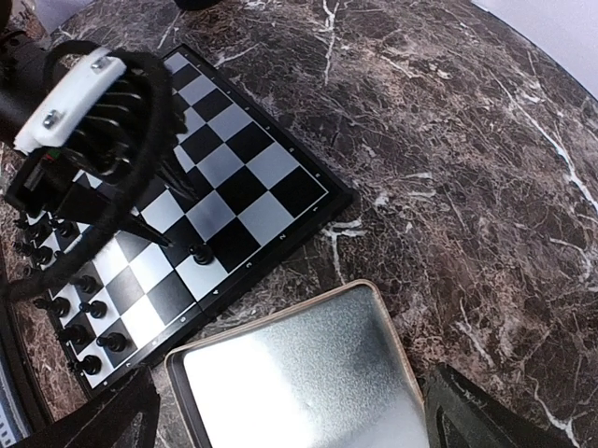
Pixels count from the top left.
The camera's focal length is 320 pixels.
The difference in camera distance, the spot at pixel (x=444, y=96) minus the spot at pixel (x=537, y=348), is 8.4 centimeters.
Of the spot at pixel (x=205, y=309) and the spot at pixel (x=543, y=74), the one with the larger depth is the spot at pixel (x=543, y=74).
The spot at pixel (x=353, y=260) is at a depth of 23.6 centimeters.
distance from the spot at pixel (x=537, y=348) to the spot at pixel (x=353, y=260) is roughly 17.3 centimeters
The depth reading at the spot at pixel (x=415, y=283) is 22.4 centimeters.
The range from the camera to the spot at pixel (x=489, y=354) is 19.7 centimeters.
